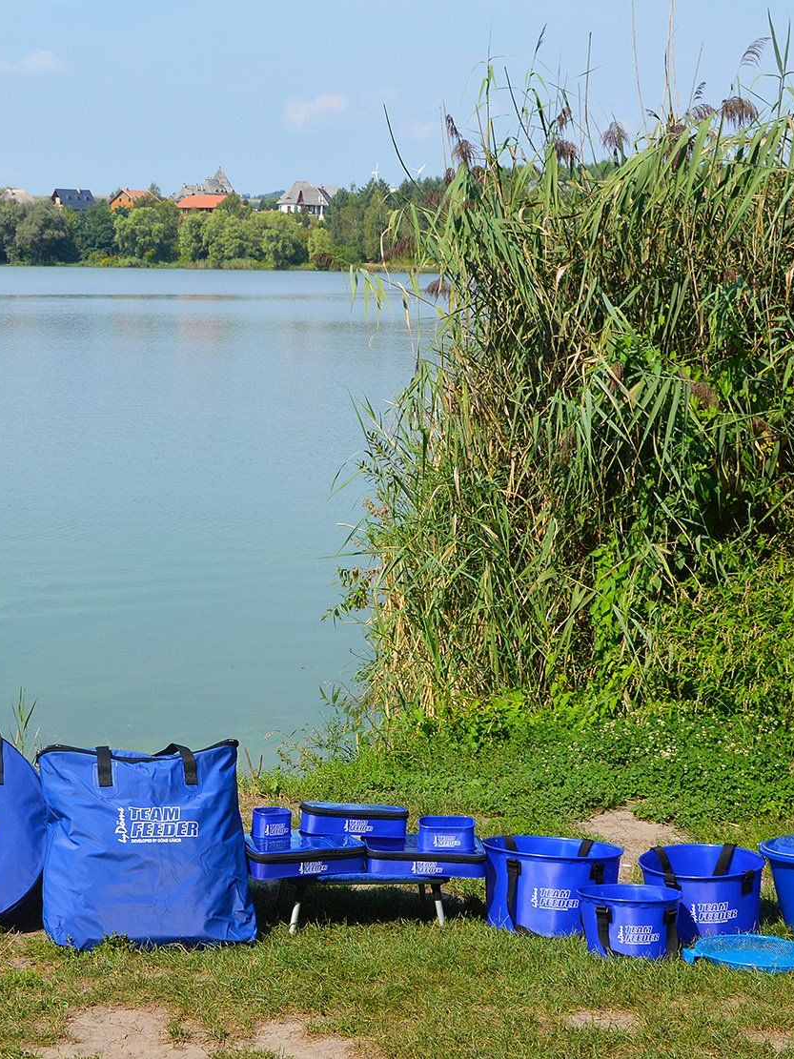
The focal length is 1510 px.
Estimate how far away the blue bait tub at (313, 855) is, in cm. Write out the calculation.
Opposite edges: (245, 858), (367, 849)
Actual size ≈ 34.7 cm
Size in pixels = √((367 − 245)² + (858 − 849)²) = 122 px
Depth = focal length × actual size / size in pixels = 1510 × 34.7 / 122 = 429.5 cm
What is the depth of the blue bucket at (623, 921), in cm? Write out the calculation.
Opposite edges: (581, 918), (676, 918)
Actual size ≈ 25.3 cm
Size in pixels = 676 − 581 = 95 px
Depth = focal length × actual size / size in pixels = 1510 × 25.3 / 95 = 402.1 cm
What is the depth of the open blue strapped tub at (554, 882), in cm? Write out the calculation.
Opposite edges: (485, 880), (618, 880)
Actual size ≈ 37.2 cm
Size in pixels = 618 − 485 = 133 px
Depth = focal length × actual size / size in pixels = 1510 × 37.2 / 133 = 422.3 cm
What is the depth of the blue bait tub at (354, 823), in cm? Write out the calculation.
Opposite edges: (299, 815), (406, 828)
Actual size ≈ 33.2 cm
Size in pixels = √((406 − 299)² + (828 − 815)²) = 108 px
Depth = focal length × actual size / size in pixels = 1510 × 33.2 / 108 = 464.2 cm
